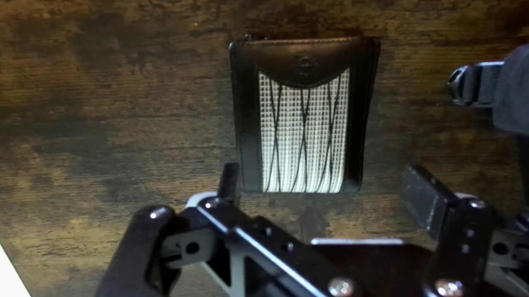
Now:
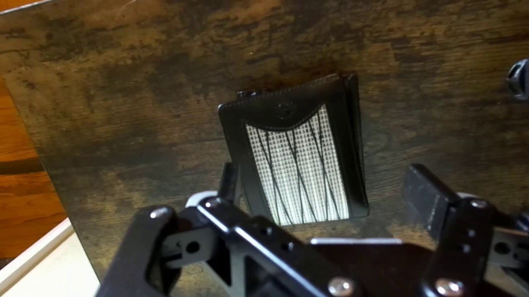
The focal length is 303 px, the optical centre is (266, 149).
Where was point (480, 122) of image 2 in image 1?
[419, 121]
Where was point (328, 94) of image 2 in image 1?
moved
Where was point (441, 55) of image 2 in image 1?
[391, 51]
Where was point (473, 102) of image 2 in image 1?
[415, 101]
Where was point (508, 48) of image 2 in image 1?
[452, 52]
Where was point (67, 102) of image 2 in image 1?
out of view
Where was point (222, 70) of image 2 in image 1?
[161, 39]
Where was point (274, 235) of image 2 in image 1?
on the gripper
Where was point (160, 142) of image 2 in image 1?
[86, 114]
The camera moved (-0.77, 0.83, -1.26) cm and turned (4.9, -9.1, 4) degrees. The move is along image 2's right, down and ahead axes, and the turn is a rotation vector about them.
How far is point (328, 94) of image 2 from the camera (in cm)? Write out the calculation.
Match in image 1: it moved, so can't triangulate
Depth ~ 20.3 cm
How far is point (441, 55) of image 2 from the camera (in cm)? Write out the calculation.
Match in image 1: (391, 51)
Lens distortion: small
With the camera's turn undone = (391, 51) rotated by (-4.9, 9.1, -4) degrees = (441, 62)
Parallax in y = 62 - 55 = 7 px, too small to triangulate
Depth ~ 20.7 cm
